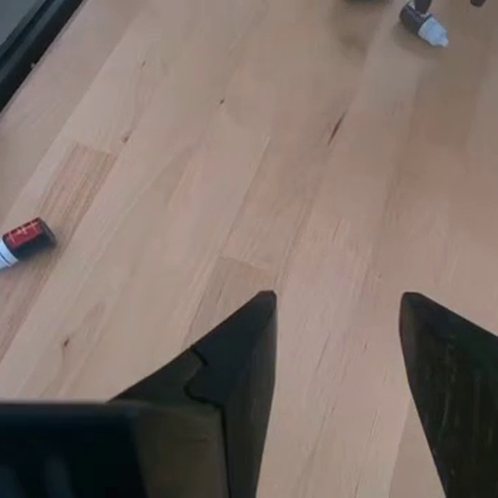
Left of the end effector or right of it, where's the red bottle at pixel [14, 242]? Format: JSON
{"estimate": "left"}

Still short of the red bottle at pixel [14, 242] after the jaws advance 3 in straight ahead? Format: JSON
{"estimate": true}

